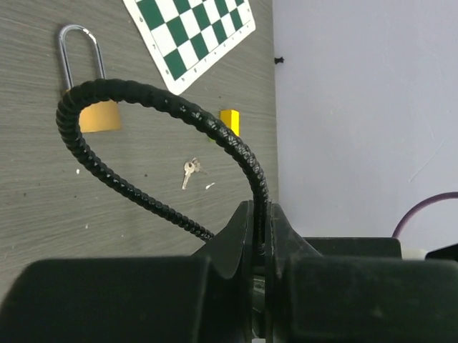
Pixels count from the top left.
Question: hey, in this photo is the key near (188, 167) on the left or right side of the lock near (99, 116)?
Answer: right

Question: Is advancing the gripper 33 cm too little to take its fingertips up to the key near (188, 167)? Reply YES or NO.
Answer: NO

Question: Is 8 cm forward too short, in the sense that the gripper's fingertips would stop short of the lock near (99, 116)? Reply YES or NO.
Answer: YES

